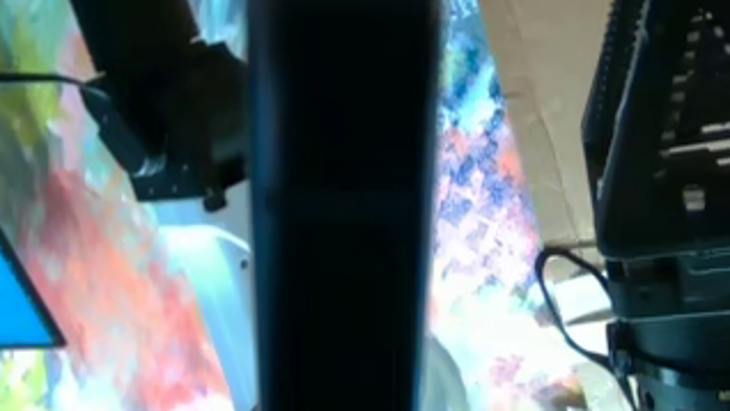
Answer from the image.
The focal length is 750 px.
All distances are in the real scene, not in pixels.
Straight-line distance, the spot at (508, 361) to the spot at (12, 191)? 1145 mm.
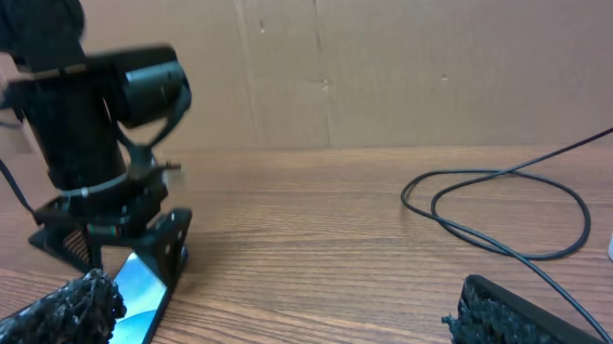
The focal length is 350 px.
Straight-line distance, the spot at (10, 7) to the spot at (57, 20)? 26 mm.
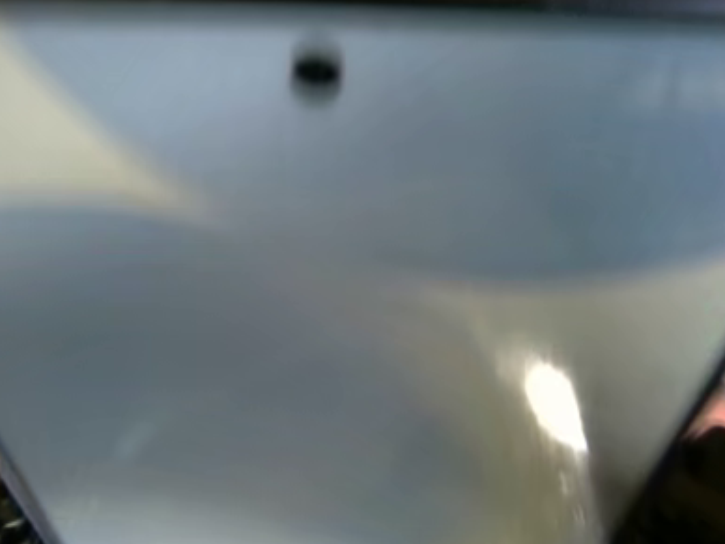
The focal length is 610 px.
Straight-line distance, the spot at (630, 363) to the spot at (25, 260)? 64 mm.
